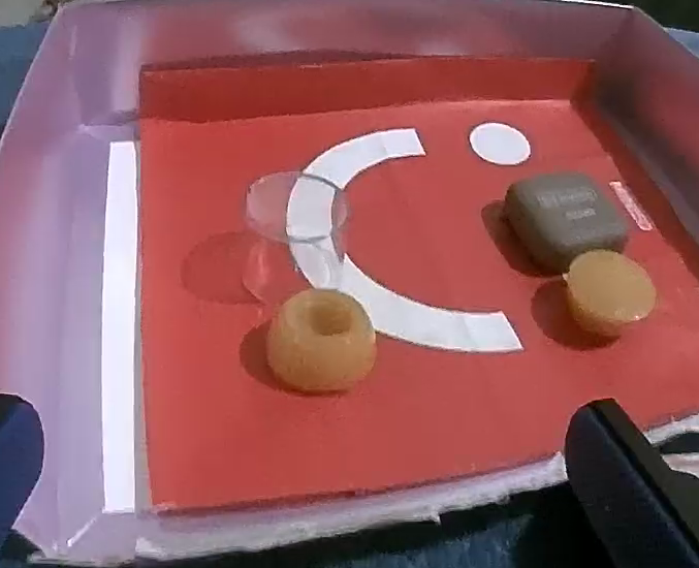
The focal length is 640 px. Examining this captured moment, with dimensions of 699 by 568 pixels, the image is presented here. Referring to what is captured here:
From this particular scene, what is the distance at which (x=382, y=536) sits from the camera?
0.587 ft

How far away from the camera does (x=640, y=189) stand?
0.305m

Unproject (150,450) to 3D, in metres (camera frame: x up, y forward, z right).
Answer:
(-0.053, 0.186, -0.061)

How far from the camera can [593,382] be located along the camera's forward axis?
224 millimetres

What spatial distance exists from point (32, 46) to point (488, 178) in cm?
28.9

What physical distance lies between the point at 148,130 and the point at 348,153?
98mm

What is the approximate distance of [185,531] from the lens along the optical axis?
17.0 cm

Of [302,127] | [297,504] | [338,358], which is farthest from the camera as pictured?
[302,127]

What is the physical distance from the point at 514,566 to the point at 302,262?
0.139 metres

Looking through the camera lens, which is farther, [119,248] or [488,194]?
[488,194]

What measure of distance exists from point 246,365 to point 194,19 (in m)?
0.162

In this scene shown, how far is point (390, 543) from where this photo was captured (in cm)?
17.8

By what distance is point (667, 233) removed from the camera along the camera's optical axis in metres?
0.285

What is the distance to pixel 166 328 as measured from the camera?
0.720ft

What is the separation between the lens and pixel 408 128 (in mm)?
318

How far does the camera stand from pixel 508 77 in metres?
0.332

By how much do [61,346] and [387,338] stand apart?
116 mm

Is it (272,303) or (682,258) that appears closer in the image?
(272,303)

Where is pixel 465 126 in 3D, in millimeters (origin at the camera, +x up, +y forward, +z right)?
(82, 324, 61)

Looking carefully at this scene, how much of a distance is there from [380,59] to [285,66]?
0.049 meters

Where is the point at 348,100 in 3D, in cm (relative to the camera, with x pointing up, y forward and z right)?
(9.3, 31.7, 0.0)

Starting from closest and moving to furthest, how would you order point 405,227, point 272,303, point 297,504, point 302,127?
1. point 297,504
2. point 272,303
3. point 405,227
4. point 302,127
